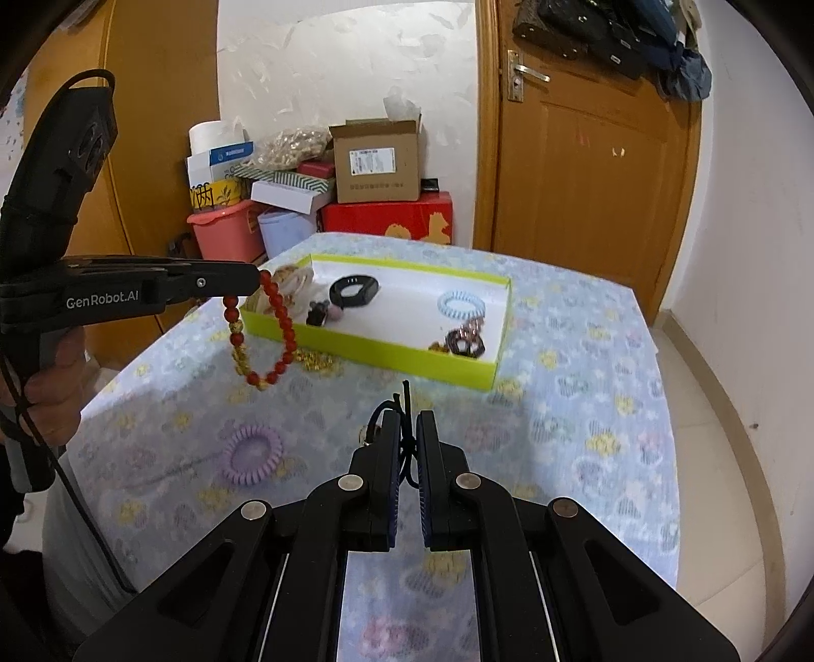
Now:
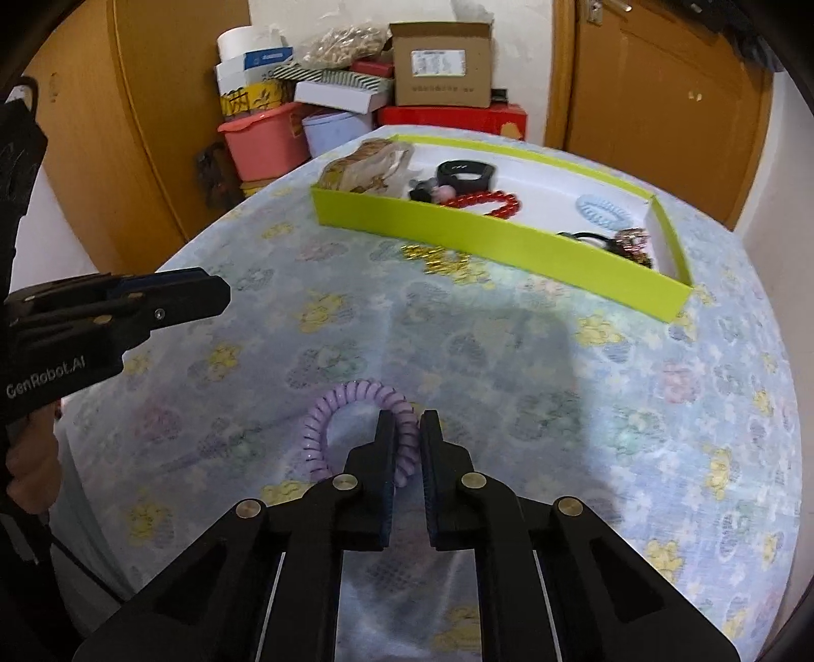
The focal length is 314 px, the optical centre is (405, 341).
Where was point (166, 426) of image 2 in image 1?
[146, 459]
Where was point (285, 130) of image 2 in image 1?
[243, 226]
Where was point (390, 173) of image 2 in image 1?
[297, 292]
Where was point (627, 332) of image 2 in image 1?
[441, 403]
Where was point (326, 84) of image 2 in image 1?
[277, 184]
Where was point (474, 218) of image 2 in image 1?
[337, 335]
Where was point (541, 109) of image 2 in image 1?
[470, 193]
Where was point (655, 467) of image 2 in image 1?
hidden
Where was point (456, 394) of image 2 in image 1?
[304, 445]
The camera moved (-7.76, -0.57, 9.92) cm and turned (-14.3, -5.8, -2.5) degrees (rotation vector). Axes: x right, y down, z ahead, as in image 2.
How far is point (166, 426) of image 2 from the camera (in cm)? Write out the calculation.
Match in image 1: (146, 459)
Lens distortion: too large to triangulate
Depth by eye ≈ 13.2 cm
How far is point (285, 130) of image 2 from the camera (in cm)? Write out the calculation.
Match in image 1: (243, 226)
Lens distortion: too large to triangulate
Depth by eye ≈ 66.2 cm
